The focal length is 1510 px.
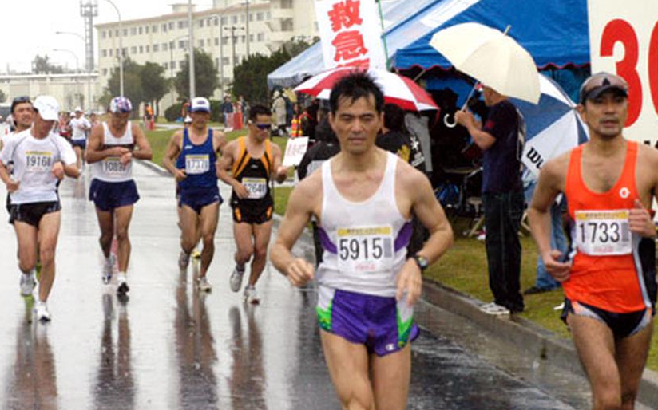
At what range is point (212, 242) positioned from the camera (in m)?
14.9

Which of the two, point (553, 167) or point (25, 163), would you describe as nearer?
point (553, 167)

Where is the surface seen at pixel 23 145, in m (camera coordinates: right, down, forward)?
(-2.60, -0.51, 12.87)

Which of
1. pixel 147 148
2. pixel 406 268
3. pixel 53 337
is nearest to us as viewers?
pixel 406 268

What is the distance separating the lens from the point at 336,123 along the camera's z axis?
6.32 metres

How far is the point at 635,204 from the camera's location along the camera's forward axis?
6504 mm

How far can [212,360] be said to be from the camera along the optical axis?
1093 centimetres

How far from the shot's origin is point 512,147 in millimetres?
12637

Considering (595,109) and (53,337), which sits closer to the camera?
(595,109)

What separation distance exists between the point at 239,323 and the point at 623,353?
6.61 m

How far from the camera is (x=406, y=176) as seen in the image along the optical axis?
6357 mm

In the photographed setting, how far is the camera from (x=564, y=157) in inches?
266

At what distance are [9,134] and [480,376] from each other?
227 inches

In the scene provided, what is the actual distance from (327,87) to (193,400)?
20.8ft

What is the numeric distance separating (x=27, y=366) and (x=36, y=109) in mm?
2872

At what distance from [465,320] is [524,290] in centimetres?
111

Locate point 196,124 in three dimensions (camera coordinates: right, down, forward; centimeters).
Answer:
(-133, -81, 1520)

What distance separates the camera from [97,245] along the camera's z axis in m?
20.0

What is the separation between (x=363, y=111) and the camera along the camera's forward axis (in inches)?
247

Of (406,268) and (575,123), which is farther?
(575,123)

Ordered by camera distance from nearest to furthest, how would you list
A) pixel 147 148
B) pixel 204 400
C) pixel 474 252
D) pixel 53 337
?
1. pixel 204 400
2. pixel 53 337
3. pixel 147 148
4. pixel 474 252

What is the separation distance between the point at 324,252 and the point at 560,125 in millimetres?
7870

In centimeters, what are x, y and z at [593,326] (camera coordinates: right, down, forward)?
(114, 52, 648)
